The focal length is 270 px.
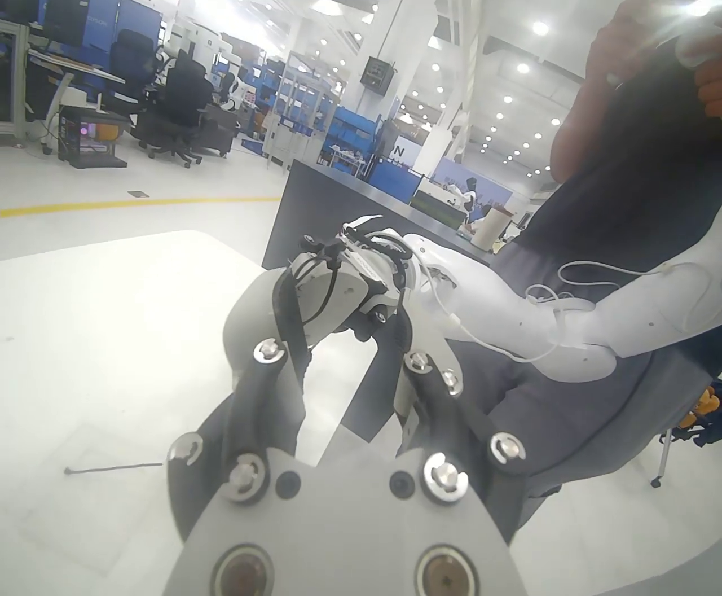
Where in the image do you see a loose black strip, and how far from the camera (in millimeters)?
[114, 468], 262 millimeters

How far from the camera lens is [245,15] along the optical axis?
5.332 meters

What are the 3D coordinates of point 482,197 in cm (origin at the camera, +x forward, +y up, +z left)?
(611.2, 229.7, -303.0)

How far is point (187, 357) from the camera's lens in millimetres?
410

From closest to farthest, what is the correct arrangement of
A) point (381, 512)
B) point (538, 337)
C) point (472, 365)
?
point (381, 512) → point (538, 337) → point (472, 365)

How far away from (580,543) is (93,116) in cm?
436.7

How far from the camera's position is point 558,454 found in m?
0.422

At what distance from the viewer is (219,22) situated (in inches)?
205.33

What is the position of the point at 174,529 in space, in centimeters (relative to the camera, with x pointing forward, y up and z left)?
(24.4, -22.6, 17.3)

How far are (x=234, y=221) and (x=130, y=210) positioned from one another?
81.4 cm

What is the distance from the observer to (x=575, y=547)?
45.59 inches

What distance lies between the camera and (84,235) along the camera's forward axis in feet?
4.941

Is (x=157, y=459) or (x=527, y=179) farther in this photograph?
(x=527, y=179)

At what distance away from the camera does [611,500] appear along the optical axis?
1501mm

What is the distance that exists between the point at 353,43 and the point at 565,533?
27.792 ft

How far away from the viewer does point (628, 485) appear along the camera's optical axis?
167.1 centimetres

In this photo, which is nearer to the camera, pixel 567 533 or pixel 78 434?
pixel 78 434

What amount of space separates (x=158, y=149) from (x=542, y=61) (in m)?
7.542
